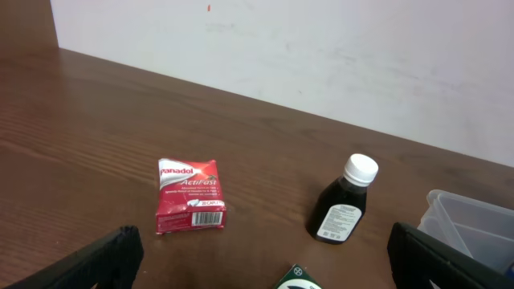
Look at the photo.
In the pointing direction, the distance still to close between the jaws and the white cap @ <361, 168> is 5.8 in.
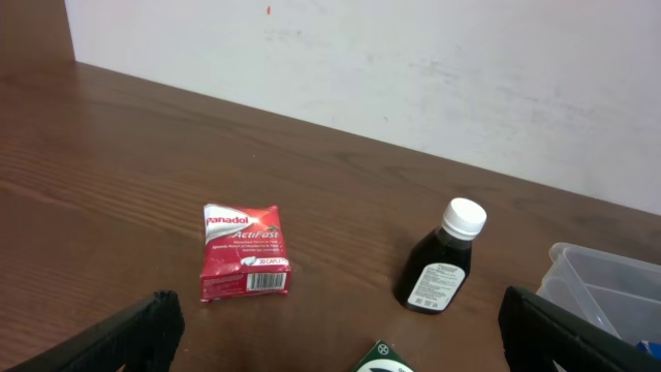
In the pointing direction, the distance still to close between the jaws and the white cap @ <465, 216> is 5.8 in.
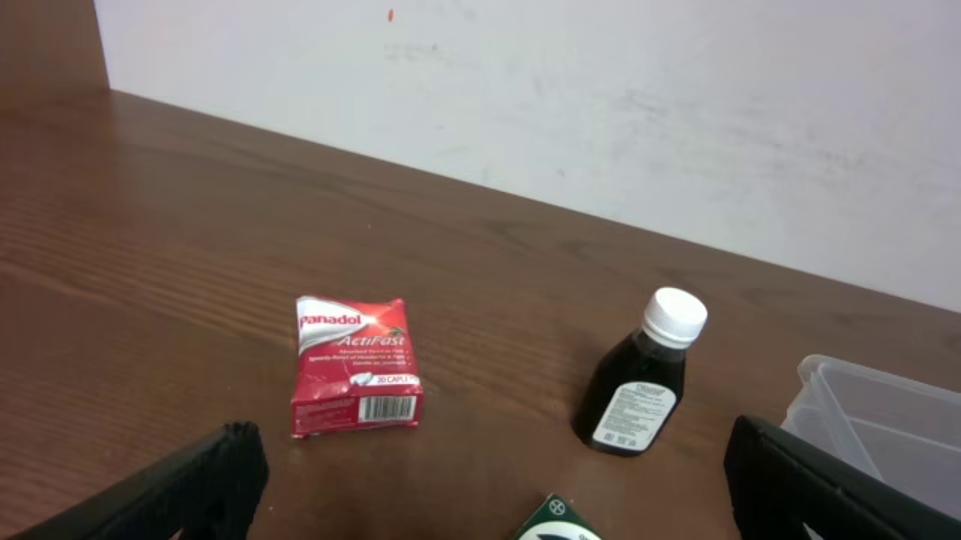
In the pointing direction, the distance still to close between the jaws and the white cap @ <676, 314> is 5.8 in.
